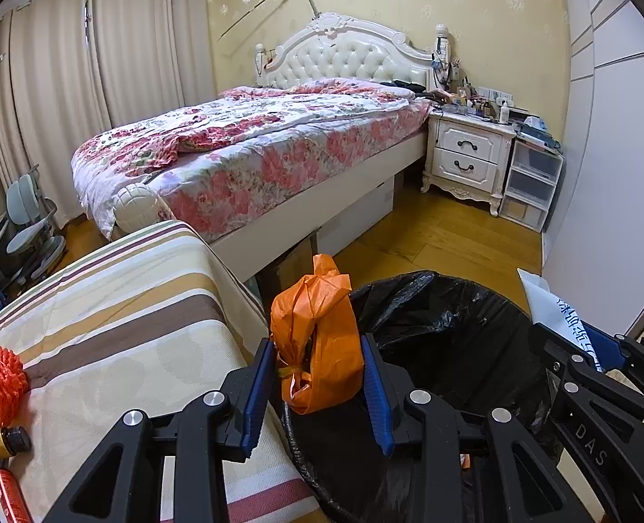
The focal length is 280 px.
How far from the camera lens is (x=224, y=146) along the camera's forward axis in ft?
2.013

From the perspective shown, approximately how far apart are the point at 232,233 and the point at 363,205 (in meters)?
0.714

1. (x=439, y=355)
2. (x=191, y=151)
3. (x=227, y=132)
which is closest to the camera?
(x=439, y=355)

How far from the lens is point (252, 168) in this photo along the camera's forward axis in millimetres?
641

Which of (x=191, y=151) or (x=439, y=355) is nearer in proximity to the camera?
(x=439, y=355)

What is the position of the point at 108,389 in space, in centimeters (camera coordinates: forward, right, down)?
(12.7, -14.0, 8.2)

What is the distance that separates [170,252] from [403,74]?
6.609 feet

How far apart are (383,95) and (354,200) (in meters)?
0.630

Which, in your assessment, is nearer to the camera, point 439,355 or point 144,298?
point 144,298

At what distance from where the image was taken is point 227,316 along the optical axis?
269 millimetres

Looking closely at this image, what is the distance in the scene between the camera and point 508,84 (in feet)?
4.076

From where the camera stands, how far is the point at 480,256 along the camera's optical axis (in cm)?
116.5

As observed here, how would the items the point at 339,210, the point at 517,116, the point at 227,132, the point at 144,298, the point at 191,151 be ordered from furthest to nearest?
the point at 517,116 → the point at 339,210 → the point at 227,132 → the point at 191,151 → the point at 144,298

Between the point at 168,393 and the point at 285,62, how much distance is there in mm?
2735

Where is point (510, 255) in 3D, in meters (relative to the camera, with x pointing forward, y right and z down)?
(1.161, 0.947, -0.044)

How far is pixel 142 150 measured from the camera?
0.528m

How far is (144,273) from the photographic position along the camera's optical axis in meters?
0.221

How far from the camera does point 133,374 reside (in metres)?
0.139

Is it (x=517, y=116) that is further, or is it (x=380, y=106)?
(x=517, y=116)

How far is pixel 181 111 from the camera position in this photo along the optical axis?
5.418ft

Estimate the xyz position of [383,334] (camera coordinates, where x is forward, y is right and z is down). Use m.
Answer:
(0.281, 0.065, 0.077)

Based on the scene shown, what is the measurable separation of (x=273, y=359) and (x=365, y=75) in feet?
7.264

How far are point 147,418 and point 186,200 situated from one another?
554mm
